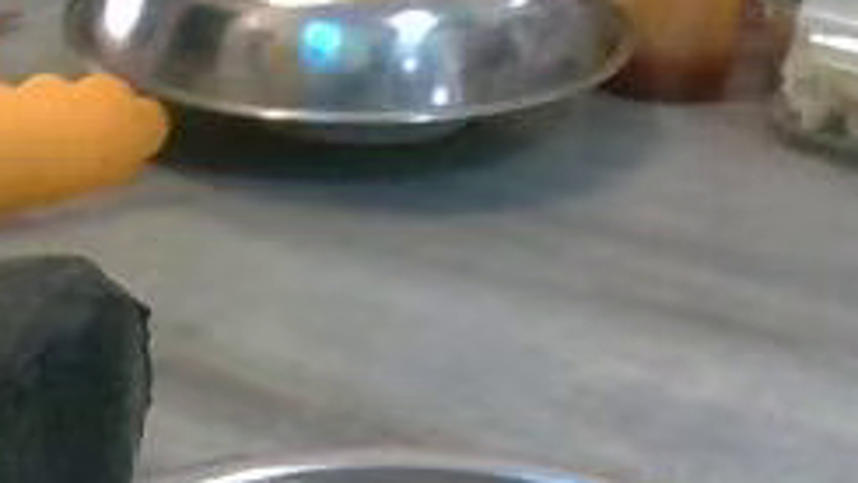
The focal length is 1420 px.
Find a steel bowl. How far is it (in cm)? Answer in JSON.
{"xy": [313, 1], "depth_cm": 38.9}
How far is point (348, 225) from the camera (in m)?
0.370
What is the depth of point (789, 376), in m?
0.317
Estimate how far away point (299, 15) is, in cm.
38.7
